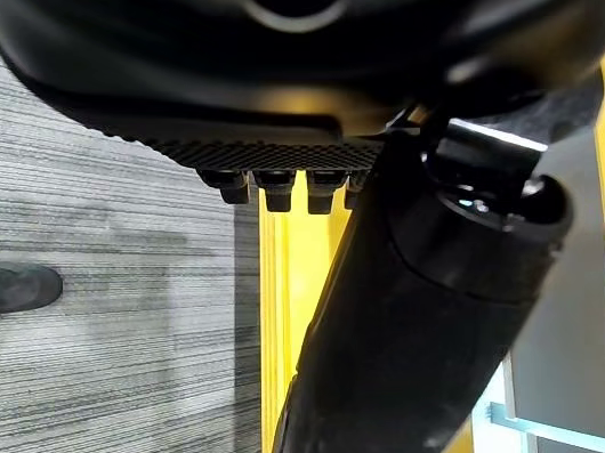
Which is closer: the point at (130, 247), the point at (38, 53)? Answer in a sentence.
The point at (38, 53) sits closer.

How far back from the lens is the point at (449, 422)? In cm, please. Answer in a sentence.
I'd estimate 7.4 centimeters.

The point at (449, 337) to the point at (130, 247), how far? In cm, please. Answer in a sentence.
They're about 57.1 centimeters apart.

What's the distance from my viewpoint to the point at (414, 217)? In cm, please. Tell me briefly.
Close to 5.8 centimeters.

